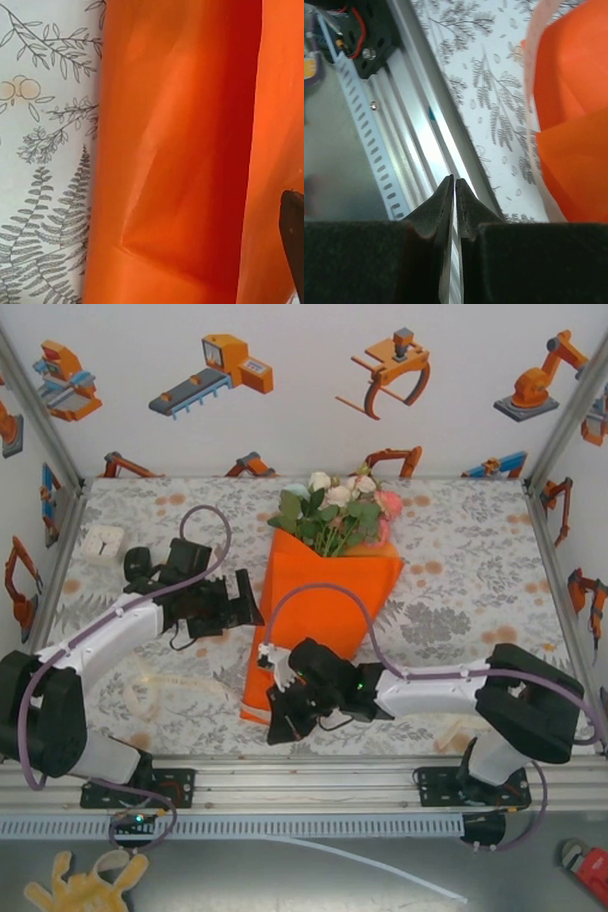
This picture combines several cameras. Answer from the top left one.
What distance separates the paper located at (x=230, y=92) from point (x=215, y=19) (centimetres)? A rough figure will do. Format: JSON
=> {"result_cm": 3}
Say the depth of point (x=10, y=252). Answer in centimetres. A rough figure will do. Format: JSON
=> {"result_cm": 23}
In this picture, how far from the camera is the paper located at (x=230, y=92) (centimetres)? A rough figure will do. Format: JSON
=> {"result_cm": 20}
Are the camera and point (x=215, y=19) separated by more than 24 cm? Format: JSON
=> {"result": false}
